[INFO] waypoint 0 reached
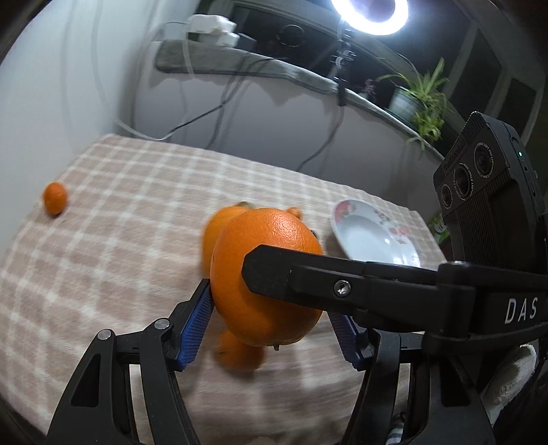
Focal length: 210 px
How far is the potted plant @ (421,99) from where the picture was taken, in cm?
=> Approx. 42.0 cm.
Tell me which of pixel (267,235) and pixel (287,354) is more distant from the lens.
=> Pixel (287,354).
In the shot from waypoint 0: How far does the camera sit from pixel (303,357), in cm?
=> Approx. 16.4 cm.
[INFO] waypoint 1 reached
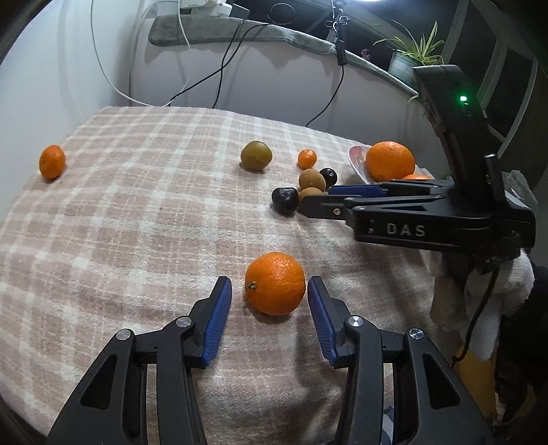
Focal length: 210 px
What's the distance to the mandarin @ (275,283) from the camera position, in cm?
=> Approx. 10.5 cm.
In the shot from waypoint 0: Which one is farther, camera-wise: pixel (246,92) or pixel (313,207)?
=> Pixel (246,92).
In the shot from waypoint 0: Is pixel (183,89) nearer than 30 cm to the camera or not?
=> No.
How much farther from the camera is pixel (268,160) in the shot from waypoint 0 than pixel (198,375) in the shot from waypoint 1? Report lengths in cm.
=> 46.0 cm.
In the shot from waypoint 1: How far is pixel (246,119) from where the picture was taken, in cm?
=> Approx. 31.7 cm.
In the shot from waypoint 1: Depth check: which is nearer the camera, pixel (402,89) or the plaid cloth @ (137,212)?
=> The plaid cloth @ (137,212).
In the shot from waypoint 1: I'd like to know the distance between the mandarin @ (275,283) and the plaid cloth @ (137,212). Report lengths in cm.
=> Approx. 12.4 cm.
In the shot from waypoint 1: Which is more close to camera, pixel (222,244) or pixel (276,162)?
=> Pixel (222,244).
